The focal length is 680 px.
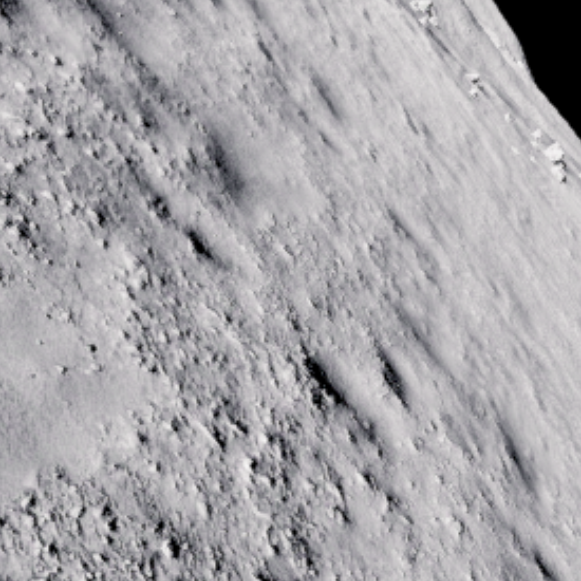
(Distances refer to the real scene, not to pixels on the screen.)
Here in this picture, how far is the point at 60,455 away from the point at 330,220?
15.4 ft

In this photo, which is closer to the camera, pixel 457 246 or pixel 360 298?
pixel 360 298

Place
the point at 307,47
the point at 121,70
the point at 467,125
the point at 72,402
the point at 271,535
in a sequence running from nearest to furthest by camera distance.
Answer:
the point at 72,402 < the point at 271,535 < the point at 121,70 < the point at 307,47 < the point at 467,125

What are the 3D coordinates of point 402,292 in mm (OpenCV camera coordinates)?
(1296, 43, 7589)

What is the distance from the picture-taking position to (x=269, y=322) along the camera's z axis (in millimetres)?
5331

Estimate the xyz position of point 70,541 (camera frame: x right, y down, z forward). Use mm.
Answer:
(-917, 1094, 2998)

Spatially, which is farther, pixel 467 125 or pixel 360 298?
pixel 467 125

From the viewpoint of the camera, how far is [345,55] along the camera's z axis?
12506 millimetres

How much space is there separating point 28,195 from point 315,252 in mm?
2873

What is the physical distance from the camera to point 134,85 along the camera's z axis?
251 inches

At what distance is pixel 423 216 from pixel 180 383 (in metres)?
6.43

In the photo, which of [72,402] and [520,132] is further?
[520,132]

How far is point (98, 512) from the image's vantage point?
10.5 feet

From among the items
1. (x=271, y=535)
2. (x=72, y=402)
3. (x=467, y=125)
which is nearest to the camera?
(x=72, y=402)

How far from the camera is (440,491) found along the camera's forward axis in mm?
5371

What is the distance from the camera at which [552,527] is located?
6.36 meters

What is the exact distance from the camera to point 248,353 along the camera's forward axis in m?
4.87

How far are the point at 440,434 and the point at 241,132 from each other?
11.9 ft

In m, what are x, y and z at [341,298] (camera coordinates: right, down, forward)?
(0.52, 0.10, 6.44)

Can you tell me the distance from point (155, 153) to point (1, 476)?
3381 mm

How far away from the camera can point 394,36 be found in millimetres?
16622

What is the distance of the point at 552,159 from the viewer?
2037 cm

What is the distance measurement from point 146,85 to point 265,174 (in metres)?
1.26
